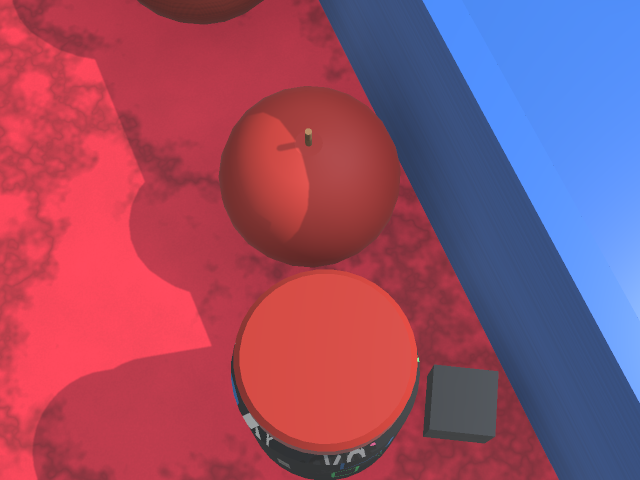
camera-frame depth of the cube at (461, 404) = 14.0 inches
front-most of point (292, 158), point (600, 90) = point (292, 158)
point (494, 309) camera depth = 14.2 inches
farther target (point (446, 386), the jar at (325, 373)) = point (446, 386)
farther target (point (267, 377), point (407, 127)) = point (407, 127)
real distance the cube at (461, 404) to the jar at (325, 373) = 3.5 inches
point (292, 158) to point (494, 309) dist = 3.8 inches
